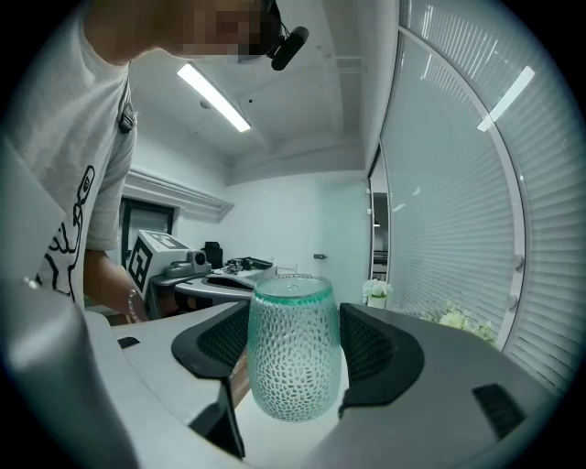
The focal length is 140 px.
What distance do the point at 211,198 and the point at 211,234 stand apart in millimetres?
885

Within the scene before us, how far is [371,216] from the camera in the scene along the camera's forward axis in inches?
79.62

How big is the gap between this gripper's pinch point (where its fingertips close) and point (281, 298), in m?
0.04

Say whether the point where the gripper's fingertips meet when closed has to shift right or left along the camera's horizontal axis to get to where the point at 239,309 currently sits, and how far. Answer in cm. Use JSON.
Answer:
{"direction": "left", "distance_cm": 2.7}

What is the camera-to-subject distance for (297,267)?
240.3 cm

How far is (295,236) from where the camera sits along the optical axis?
8.048ft

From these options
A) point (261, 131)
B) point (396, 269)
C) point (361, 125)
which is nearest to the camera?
point (396, 269)

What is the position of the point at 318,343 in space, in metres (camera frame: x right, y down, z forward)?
(0.015, 0.064, 0.069)

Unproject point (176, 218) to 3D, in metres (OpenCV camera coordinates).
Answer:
(-2.290, -0.328, 2.228)

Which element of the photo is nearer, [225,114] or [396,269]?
[396,269]

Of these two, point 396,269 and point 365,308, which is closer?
point 365,308

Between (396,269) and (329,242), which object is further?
(329,242)

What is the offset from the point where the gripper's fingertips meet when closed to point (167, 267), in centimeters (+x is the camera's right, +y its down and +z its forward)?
(-14.7, -1.3, 2.5)

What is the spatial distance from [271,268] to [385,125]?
8.132ft

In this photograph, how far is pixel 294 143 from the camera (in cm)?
263.7

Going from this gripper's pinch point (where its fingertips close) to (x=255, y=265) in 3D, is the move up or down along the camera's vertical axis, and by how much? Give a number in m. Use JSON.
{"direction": "down", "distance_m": 0.416}

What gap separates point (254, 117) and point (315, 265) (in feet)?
9.55

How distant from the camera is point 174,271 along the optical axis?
0.441 feet

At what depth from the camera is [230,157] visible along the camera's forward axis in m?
3.10

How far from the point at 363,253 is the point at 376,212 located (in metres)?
0.73

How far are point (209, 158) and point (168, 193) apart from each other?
4.080 feet

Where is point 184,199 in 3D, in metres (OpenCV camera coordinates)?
(-2.113, -0.700, 2.242)

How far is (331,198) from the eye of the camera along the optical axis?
7.478 ft

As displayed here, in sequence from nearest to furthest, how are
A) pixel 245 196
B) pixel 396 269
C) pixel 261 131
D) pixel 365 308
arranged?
pixel 365 308 → pixel 396 269 → pixel 261 131 → pixel 245 196

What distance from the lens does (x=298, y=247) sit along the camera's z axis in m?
2.42

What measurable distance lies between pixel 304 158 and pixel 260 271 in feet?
7.41

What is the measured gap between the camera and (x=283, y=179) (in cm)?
263.2
